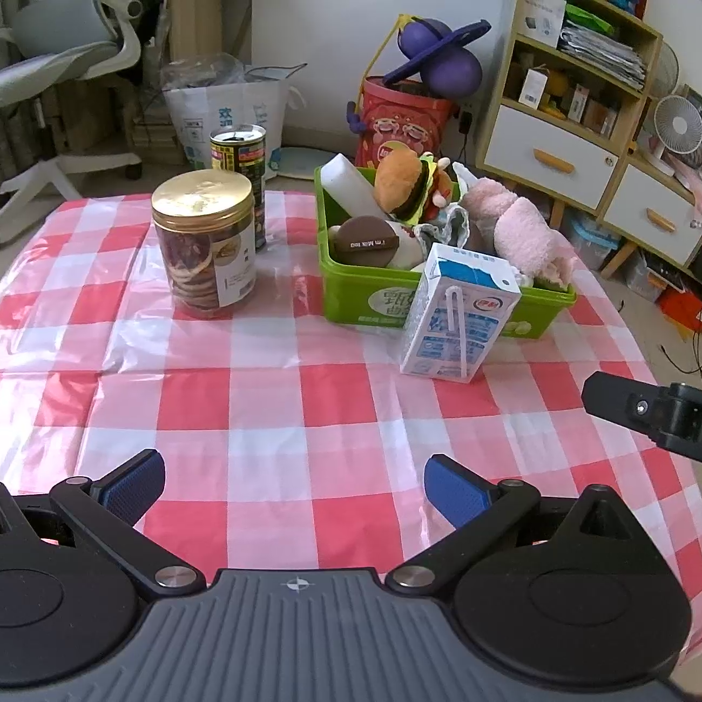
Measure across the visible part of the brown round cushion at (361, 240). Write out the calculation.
Real size ≈ 5.7 cm
Opposite edges: (332, 237), (399, 244)
Size in the image = √((399 − 332)² + (244 − 237)²) = 67 px
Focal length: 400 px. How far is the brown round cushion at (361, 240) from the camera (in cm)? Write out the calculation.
Depth = focal length × real size ÷ size in the image = 400 × 5.7 ÷ 67 = 34.0 cm
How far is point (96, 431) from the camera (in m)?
0.27
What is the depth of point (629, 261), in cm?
94.3
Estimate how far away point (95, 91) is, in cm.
123.6
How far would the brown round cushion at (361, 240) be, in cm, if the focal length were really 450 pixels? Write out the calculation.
Depth = focal length × real size ÷ size in the image = 450 × 5.7 ÷ 67 = 38.3 cm
